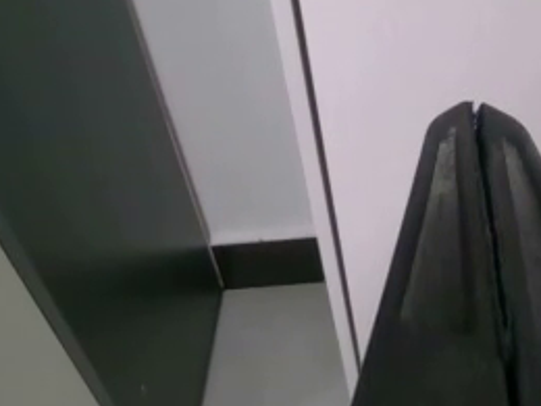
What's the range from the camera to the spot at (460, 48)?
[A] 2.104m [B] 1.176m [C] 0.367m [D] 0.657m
C
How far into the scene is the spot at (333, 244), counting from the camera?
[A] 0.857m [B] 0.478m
B
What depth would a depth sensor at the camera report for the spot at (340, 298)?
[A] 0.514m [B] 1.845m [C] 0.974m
A
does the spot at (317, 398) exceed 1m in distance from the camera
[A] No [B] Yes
A
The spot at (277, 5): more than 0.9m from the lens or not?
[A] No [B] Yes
A
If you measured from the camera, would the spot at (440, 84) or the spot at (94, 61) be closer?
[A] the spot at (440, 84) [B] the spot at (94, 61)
A
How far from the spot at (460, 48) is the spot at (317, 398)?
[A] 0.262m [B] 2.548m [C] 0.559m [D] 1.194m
C
